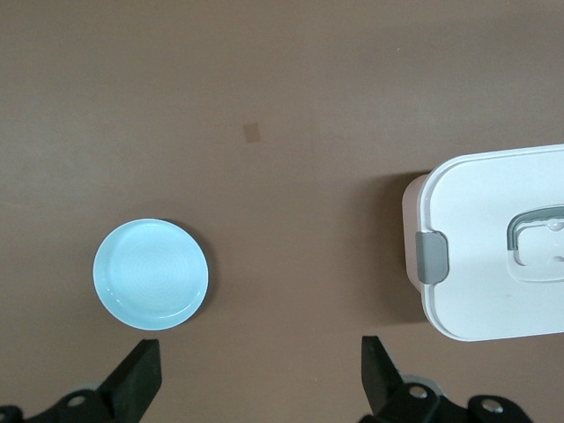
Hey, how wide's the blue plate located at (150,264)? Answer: Approximately 187 millimetres.
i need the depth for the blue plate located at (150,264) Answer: Approximately 564 millimetres.
